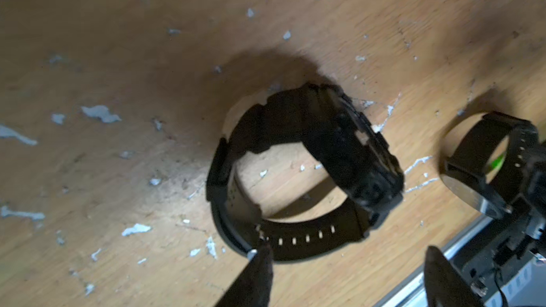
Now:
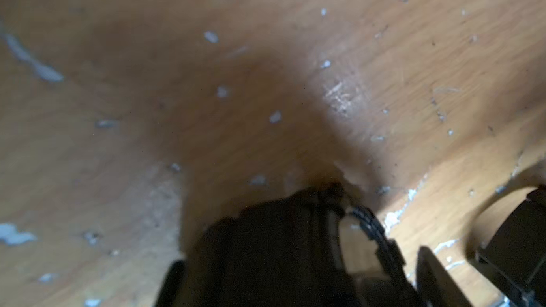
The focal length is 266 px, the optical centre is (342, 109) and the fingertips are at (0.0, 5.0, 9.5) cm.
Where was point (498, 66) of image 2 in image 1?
[445, 5]
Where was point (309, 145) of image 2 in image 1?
[311, 60]
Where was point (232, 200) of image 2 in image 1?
[256, 101]
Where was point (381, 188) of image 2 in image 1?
[366, 102]
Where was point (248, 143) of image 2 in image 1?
[268, 54]
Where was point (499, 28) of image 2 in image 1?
out of view
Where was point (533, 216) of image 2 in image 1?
[487, 128]
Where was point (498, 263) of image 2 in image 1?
[464, 165]
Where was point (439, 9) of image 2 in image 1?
out of view
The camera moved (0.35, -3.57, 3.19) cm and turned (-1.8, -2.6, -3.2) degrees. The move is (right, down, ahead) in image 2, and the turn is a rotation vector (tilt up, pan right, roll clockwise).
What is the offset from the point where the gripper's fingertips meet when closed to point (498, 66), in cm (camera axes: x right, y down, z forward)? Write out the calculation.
In image 1: (445, 5)
Lens distortion: small, but non-square pixels can throw off triangulation
Estimated depth ≈ 10.0 cm
Right of the camera = (x − centre x) × depth / focal length = (498 − 342) × 10.0 / 266 = 5.9 cm
Down from the camera = (y − centre y) × depth / focal length = (66 − 109) × 10.0 / 266 = -1.6 cm
Offset = (right, down, depth) − fingertips = (5.9, -1.6, 10.0) − (0.0, 5.0, 9.5) = (5.9, -6.6, 0.5) cm
Would the fingertips close on that exact spot? no
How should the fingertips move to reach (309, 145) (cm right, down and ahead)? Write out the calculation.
In image 1: (311, 60)
Lens distortion: small
Corrected for the turn = (311, 60) rotated by (1.8, 2.6, 3.2) degrees = (326, 50)
Disparity in y = 50 − 145 = -95 px
Pixels from centre = 50 − 109 = -59 px
Depth = (focal length × move down − pixels from centre × move ahead) / disparity = (266 × (-3.57) − (-59) × 3.19) / (-95) = (-949.62 − (-188.21)) / (-95) = -761.41 / (-95) = 8.0 cm
Right of the camera = (x − centre x) × depth / focal length = (309 − 342) × 8.0 / 266 = -1.0 cm
Down from the camera = (y − centre y) × depth / focal length = (145 − 109) × 8.0 / 266 = 1.1 cm
Offset = (right, down, depth) − fingertips = (-1.0, 1.1, 8.0) − (0.0, 5.0, 9.5) = (-1.0, -3.9, -1.5) cm
Would the fingertips close on that exact spot? no
